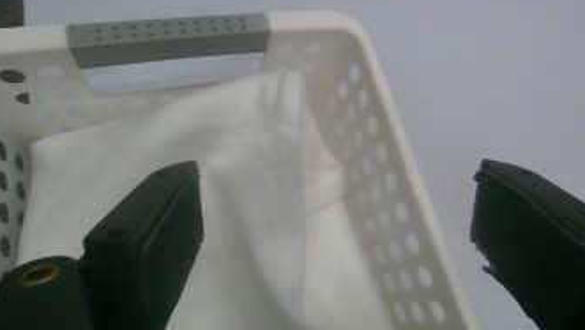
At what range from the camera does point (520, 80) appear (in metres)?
0.307

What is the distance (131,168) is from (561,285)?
0.191 meters

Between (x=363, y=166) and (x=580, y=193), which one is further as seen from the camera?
(x=580, y=193)

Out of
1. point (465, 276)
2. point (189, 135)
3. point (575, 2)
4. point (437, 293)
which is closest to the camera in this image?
point (437, 293)

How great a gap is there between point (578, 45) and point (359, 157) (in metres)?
0.293

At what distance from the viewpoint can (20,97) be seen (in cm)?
16.0

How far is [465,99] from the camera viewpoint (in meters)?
0.284

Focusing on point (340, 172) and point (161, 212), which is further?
point (340, 172)

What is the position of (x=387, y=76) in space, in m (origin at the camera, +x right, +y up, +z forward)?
(0.068, 0.063, 0.272)

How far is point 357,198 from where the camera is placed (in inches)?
7.92

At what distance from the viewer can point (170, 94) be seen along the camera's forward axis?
0.188 meters

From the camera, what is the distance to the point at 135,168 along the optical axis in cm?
20.4

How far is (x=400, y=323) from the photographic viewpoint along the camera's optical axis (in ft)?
0.593

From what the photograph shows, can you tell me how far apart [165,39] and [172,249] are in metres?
0.105

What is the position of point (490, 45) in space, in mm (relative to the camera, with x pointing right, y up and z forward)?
(163, 99, 311)

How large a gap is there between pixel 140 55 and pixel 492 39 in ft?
0.927

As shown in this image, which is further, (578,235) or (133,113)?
(133,113)

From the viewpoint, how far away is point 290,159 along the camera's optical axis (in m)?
0.221

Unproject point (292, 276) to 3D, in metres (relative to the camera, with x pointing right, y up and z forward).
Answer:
(0.000, -0.060, 0.206)

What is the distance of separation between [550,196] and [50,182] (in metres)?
0.207

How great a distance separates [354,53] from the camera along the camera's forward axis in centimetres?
18.1

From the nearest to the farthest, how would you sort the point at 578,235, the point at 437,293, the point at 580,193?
the point at 578,235 → the point at 437,293 → the point at 580,193

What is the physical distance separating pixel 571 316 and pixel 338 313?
146mm
